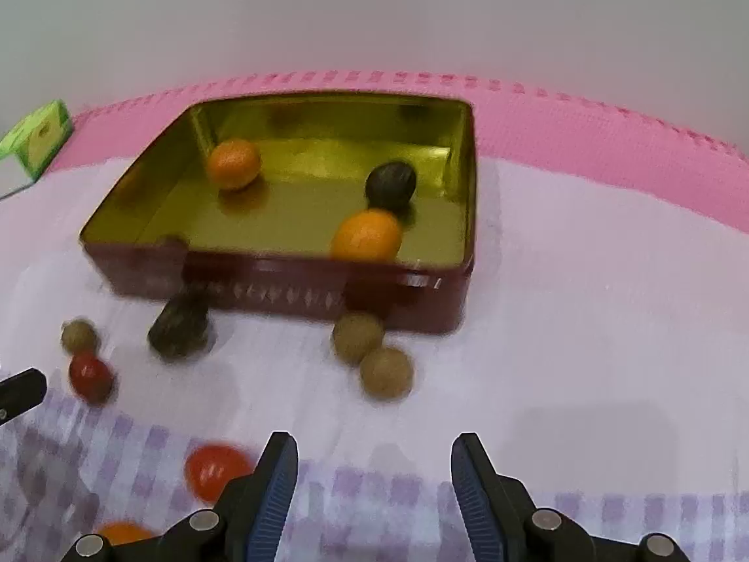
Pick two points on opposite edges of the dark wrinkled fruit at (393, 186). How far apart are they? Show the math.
Physical span: about 3.3 cm
Edges: (365, 186), (416, 186)
Span in pixels = 416 - 365 = 51 px
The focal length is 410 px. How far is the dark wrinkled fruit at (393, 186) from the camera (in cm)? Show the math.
Distance from the camera = focal length * physical span / span in pixels = 410 * 3.3 / 51 = 26.5 cm
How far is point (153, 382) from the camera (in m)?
0.203
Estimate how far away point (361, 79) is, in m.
0.373
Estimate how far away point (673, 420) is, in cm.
17.6
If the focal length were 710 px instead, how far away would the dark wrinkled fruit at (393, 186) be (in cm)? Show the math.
Distance from the camera = focal length * physical span / span in pixels = 710 * 3.3 / 51 = 45.9 cm
